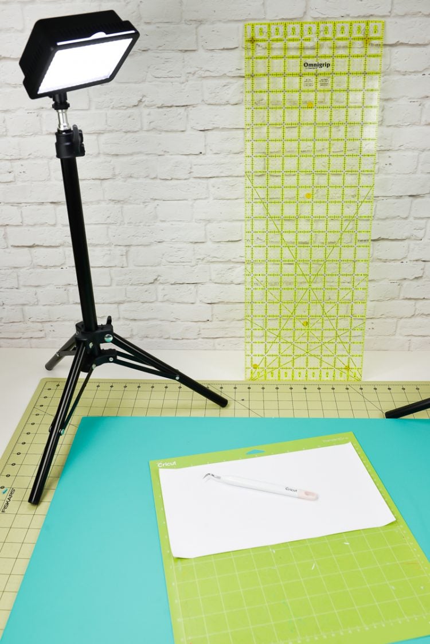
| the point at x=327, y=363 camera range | 5.4 ft |
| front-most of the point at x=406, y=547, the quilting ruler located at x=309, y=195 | the point at x=406, y=547 |
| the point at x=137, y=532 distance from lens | 4.3 ft |
